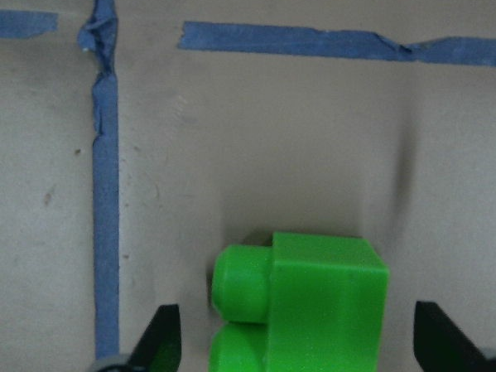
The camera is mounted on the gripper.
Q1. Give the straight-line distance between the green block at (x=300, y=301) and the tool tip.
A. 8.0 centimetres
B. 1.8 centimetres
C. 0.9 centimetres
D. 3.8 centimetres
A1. D.

